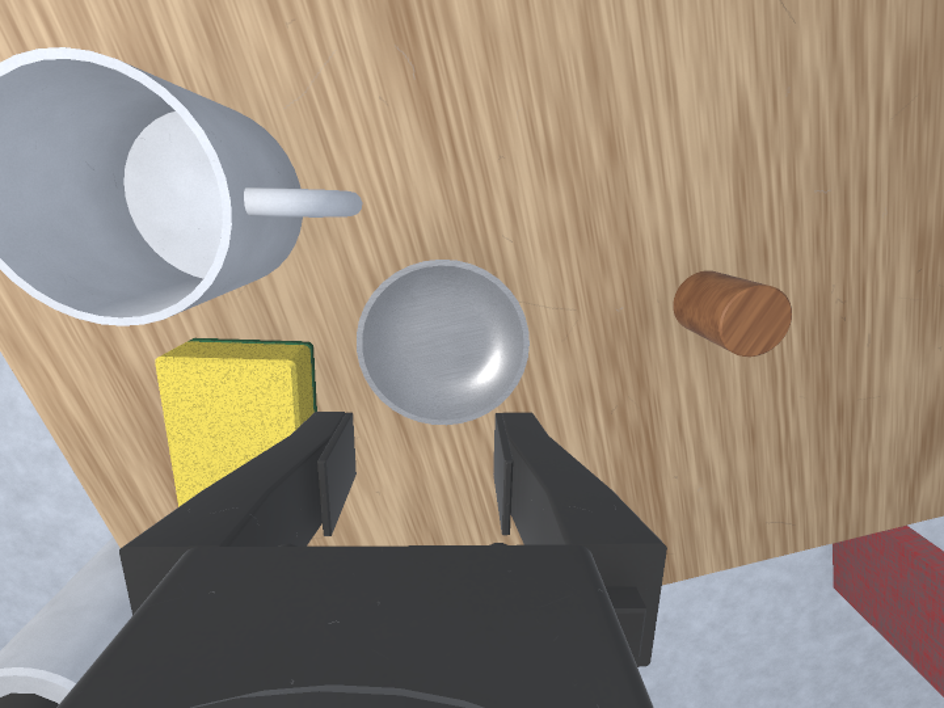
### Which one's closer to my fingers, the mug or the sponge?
sponge

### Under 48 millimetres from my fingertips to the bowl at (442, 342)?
no

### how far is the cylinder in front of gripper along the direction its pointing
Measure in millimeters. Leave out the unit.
73

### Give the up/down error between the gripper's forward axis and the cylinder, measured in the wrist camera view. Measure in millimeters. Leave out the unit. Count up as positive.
28

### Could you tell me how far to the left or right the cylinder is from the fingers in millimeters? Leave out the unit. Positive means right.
137

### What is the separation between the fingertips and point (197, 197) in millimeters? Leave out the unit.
178

